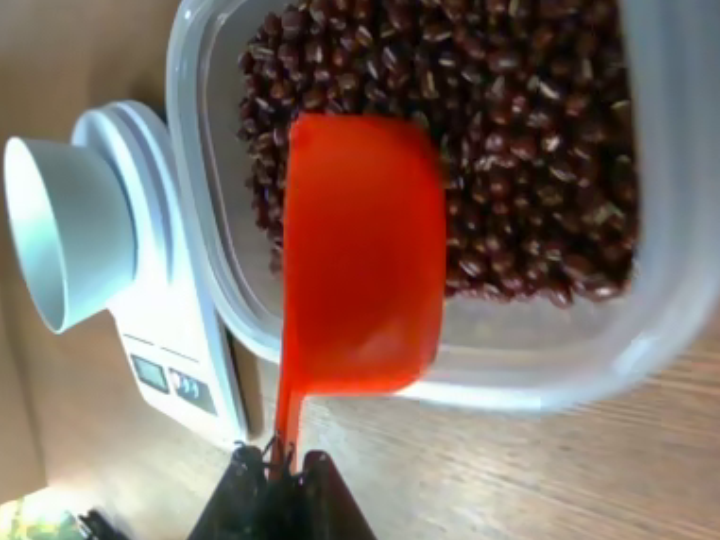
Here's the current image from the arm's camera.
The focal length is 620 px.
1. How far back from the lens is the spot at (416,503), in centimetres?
Approximately 27.0 cm.
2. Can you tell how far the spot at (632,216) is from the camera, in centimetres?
12.1 cm from the camera.
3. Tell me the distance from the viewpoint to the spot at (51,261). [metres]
0.398 m from the camera.
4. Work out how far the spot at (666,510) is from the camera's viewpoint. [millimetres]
186 mm, roughly.
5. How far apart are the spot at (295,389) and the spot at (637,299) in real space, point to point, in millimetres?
Best guess: 55 mm.
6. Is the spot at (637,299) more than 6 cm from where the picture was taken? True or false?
True.
